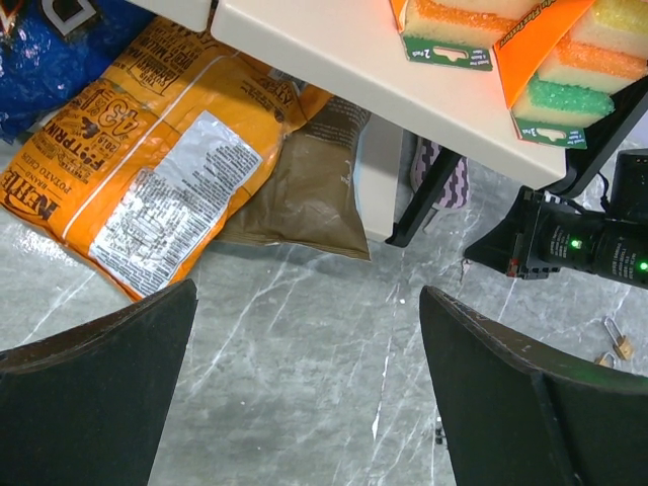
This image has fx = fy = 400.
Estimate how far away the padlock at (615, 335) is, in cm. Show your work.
Physical span ≈ 7.1 cm
Edges: (604, 319), (630, 358)
Apparent span = √((630 - 604)² + (358 - 319)²) = 47 px
Depth = focal length · physical span / apparent span = 400 · 7.1 / 47 = 60.4 cm
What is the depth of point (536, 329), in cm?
55.3
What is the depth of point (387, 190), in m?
0.439
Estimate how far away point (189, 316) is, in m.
0.144
